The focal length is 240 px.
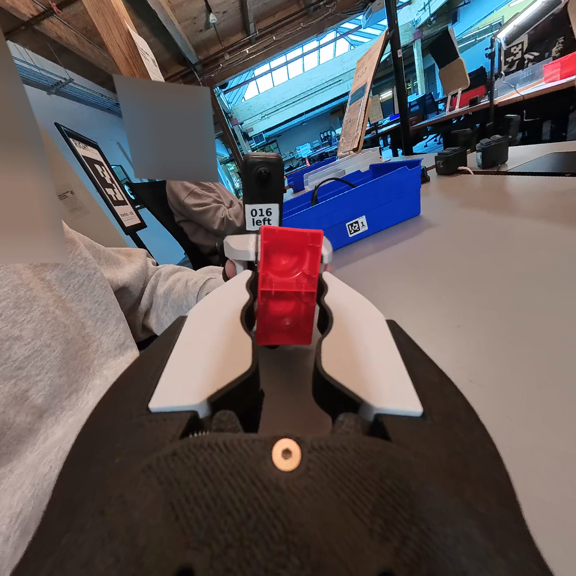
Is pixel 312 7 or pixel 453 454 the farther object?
pixel 312 7

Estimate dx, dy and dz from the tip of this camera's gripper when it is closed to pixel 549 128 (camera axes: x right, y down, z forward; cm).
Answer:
(197.9, -120.1, 168.5)

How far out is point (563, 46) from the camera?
1873 millimetres

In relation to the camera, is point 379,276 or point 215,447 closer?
point 215,447

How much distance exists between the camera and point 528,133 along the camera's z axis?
6.045 feet

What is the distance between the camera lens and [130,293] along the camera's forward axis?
1.180 feet

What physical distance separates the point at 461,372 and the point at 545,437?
0.182 ft

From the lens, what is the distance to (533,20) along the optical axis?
4.597 feet

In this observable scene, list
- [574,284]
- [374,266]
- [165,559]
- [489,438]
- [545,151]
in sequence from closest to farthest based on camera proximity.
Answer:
[165,559], [489,438], [574,284], [374,266], [545,151]

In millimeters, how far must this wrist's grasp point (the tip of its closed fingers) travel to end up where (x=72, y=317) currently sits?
258

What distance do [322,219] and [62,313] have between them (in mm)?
394

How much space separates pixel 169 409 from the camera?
6.2 centimetres

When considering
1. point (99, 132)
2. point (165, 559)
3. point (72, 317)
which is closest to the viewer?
point (165, 559)

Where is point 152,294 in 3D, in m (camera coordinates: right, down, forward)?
(-0.211, 0.010, 0.378)

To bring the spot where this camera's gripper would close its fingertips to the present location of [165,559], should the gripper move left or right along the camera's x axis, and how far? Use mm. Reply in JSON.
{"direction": "left", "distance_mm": 19}

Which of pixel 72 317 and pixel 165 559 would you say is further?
pixel 72 317

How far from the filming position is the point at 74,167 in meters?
3.405

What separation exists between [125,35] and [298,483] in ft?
7.422

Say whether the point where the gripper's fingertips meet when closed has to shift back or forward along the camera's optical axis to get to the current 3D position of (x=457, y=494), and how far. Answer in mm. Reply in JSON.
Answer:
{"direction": "back", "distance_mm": 100}

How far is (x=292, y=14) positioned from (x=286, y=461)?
22.187 feet

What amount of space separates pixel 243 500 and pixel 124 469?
0.089 ft

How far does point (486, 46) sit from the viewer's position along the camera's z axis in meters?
4.516

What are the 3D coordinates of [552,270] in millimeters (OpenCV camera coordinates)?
(266, -18, 243)

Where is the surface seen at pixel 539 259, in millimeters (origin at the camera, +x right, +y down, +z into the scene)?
(273, -31, 262)

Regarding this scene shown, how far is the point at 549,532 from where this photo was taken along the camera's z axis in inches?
4.45

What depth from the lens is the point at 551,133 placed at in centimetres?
177.3
